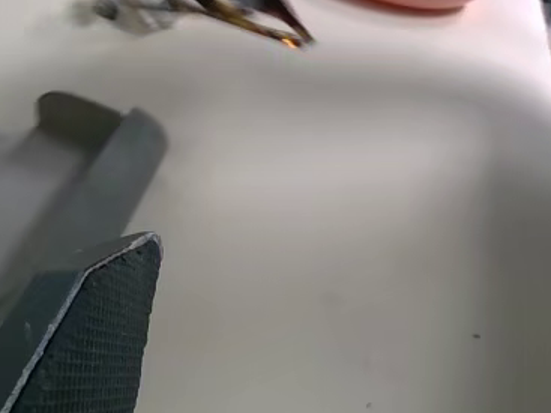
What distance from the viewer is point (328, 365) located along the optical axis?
0.21 meters

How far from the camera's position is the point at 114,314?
83mm

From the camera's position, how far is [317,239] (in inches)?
10.11

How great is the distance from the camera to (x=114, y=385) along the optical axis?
0.08 meters

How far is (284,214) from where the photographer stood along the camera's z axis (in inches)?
10.46

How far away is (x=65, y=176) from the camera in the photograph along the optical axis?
0.838ft

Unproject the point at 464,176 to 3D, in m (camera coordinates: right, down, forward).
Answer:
(0.103, -0.017, 0.318)

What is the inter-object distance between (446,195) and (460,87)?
0.442 feet

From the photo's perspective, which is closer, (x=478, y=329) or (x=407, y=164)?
(x=478, y=329)

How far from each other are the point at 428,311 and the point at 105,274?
0.591ft

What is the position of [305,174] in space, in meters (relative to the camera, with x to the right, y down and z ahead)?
(0.015, -0.016, 0.290)

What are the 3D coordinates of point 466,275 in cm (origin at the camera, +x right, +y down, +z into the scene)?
(8.4, 3.0, 25.7)

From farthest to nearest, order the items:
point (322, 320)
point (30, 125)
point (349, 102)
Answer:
point (349, 102) > point (30, 125) > point (322, 320)

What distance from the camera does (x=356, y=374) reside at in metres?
0.21

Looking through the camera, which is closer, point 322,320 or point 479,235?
point 322,320

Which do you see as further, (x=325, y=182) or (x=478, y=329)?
(x=325, y=182)

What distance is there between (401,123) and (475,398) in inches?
7.15

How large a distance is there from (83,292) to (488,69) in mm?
422

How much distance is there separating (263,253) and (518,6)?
470 mm

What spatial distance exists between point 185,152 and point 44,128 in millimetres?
63

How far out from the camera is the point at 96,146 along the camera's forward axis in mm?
262

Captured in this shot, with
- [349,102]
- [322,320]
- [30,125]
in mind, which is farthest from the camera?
[349,102]

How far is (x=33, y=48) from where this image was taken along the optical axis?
334mm
